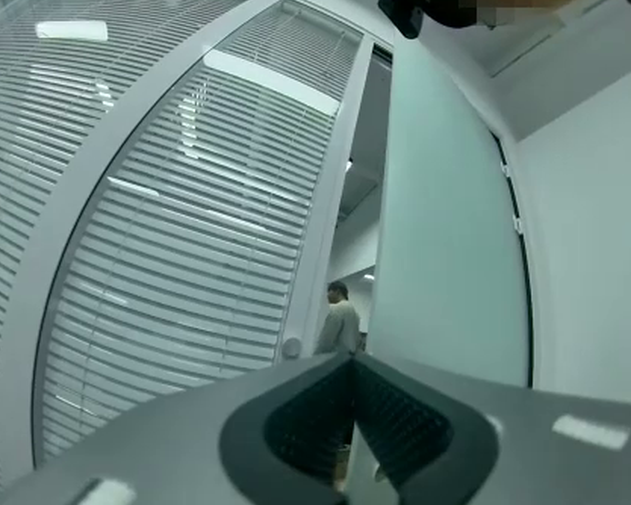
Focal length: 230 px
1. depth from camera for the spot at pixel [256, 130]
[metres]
That's 0.469 metres.
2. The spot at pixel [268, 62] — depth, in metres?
It's about 0.532 metres away.
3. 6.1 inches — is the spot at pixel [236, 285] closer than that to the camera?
No
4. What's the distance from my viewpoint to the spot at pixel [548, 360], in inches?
Somewhere near 22.6 inches.
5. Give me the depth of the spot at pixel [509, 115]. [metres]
I'd estimate 1.049 metres.
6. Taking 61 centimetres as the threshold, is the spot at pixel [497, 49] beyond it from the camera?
Yes
